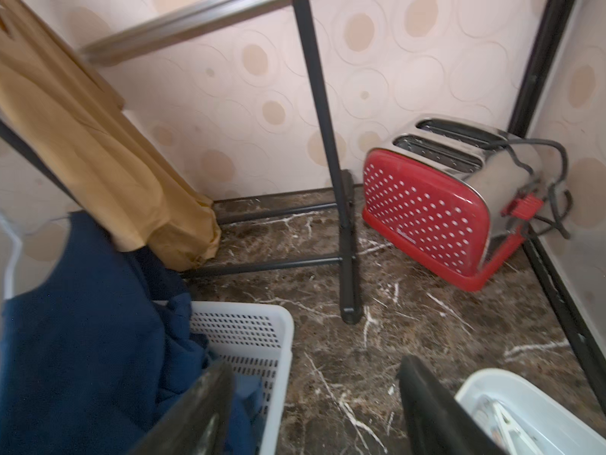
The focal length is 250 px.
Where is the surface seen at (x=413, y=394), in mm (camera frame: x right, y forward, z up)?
(36, 81, -51)

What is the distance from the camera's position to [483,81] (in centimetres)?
50.1

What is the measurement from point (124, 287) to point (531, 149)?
586 mm

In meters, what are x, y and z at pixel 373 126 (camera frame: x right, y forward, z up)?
(0.174, 0.613, 0.230)

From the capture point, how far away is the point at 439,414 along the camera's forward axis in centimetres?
6.6

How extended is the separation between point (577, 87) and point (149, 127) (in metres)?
0.93

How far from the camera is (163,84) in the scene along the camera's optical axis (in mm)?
627

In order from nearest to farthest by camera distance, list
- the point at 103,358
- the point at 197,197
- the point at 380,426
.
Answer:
the point at 103,358 → the point at 380,426 → the point at 197,197

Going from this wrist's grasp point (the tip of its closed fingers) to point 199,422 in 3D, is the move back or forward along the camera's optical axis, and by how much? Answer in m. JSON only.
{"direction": "back", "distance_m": 0.023}

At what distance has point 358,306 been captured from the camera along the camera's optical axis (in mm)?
445

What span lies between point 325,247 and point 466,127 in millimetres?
345

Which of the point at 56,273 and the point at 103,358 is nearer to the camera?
the point at 56,273

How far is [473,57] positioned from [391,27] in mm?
170

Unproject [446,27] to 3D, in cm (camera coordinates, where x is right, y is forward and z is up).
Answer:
(26.6, 45.4, 34.4)

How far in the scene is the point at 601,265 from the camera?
366 millimetres

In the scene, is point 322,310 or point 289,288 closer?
point 322,310

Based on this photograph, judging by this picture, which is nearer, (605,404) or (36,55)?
(605,404)

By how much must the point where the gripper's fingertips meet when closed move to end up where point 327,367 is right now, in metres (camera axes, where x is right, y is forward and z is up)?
(0.036, 0.327, -0.167)

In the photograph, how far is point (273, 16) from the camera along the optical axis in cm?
49.3

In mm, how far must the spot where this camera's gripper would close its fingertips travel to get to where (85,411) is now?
291

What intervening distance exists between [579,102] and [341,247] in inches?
17.89

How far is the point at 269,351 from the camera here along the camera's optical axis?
0.45 m

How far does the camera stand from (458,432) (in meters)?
0.06

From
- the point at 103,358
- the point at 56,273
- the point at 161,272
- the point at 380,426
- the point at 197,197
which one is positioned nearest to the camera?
the point at 56,273

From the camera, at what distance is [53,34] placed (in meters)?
0.41

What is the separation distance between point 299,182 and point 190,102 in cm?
34.0

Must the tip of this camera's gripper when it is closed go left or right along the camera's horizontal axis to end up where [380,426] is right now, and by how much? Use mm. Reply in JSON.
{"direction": "right", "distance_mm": 104}
